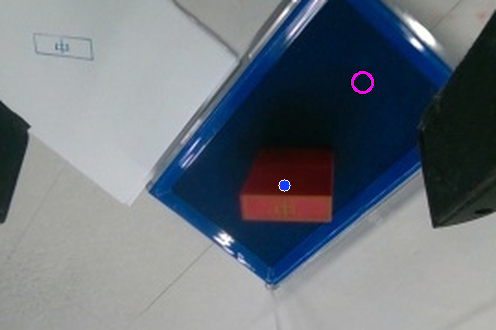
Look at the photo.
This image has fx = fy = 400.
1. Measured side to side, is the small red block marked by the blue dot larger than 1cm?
Yep
